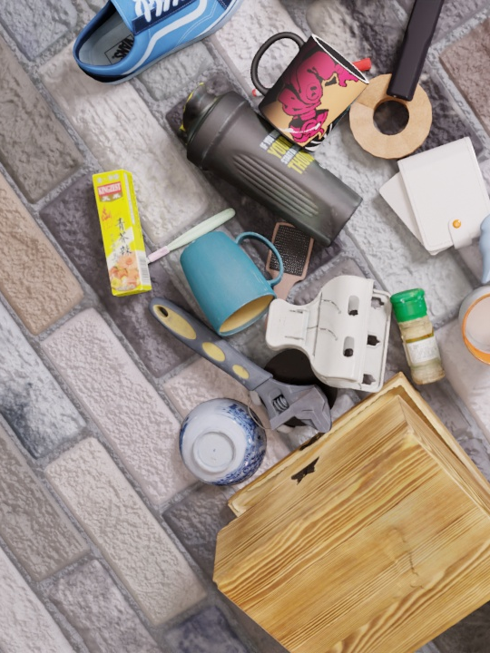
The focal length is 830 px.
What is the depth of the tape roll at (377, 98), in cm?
95.7
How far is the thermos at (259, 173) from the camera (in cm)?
95.3
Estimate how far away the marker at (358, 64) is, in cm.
96.8
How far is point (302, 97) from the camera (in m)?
0.887
